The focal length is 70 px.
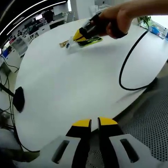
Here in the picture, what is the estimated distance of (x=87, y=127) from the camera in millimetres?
80

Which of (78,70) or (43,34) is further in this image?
(43,34)

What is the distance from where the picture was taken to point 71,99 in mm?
176

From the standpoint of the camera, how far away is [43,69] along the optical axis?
26.0 cm

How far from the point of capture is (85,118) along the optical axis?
0.148 meters

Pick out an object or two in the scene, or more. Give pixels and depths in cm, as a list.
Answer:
- green-and-black sachet (91, 42): 29.7 cm
- white table (72, 81): 20.4 cm

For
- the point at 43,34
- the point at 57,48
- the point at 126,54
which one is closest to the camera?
the point at 126,54

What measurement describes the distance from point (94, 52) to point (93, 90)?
0.155 metres

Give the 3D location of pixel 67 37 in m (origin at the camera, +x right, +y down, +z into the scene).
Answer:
(-0.113, -0.281, 0.389)

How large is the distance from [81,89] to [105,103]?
0.225ft

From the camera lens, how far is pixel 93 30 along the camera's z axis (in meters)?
0.194

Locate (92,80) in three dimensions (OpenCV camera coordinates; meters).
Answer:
(0.022, -0.009, 0.193)

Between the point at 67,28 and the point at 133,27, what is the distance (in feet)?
2.128

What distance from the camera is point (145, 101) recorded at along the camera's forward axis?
134mm

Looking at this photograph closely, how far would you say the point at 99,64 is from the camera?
22.0cm

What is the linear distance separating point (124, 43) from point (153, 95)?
267 millimetres

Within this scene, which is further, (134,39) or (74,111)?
(134,39)

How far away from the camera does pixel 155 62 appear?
7.49 inches
